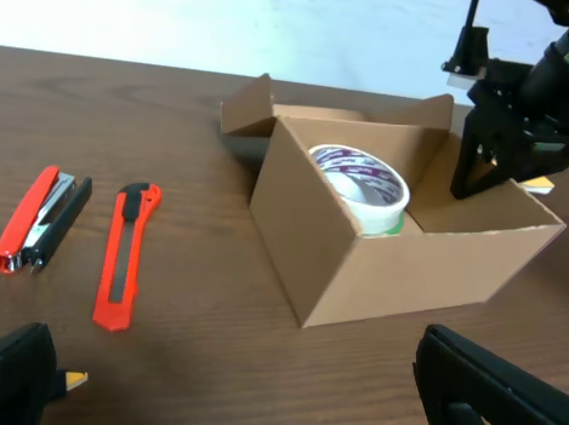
Compared with the roll, which side is the orange-red box cutter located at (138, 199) on in the image, left or right?
=> Left
Advancing 52 cm: do the gripper fingertips stop short of the roll?
=> No
